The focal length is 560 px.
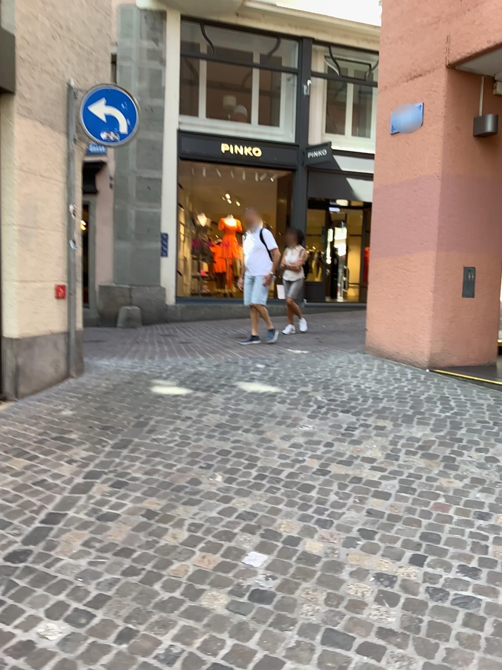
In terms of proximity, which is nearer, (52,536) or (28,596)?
(28,596)

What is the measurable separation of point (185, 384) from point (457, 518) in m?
2.82

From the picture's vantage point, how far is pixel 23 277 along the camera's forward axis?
4672mm

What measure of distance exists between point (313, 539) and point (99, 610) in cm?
95

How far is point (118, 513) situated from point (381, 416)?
2104mm

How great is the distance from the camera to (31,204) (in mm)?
4789

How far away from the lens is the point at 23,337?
470 cm

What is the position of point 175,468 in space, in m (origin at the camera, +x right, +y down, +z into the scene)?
(-0.45, 0.79, 3.30)

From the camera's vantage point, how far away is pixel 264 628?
1970 millimetres

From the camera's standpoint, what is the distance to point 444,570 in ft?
7.43

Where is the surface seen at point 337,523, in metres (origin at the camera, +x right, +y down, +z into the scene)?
(0.40, 0.90, 2.64)

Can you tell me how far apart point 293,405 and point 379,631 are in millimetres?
2494

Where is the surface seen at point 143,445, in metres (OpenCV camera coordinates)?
(-0.71, 0.73, 3.66)

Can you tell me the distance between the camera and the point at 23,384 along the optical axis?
4719 millimetres

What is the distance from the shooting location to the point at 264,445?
3629mm

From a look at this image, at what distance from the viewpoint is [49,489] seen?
3.05m

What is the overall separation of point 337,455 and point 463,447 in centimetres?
79

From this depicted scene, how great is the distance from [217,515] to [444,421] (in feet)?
6.45

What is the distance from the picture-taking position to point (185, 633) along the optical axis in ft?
6.43
